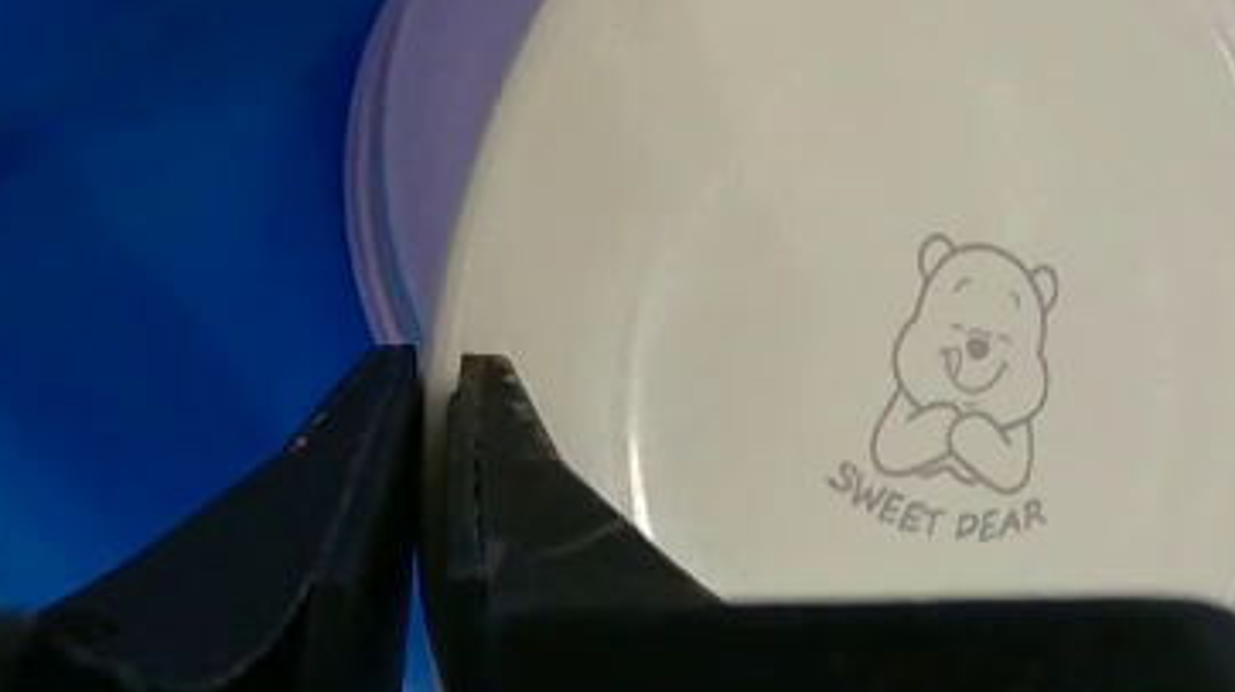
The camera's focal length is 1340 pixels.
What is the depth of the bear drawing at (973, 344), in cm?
18.6
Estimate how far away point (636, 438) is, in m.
0.16
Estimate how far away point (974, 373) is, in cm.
18.2
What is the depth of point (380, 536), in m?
0.10
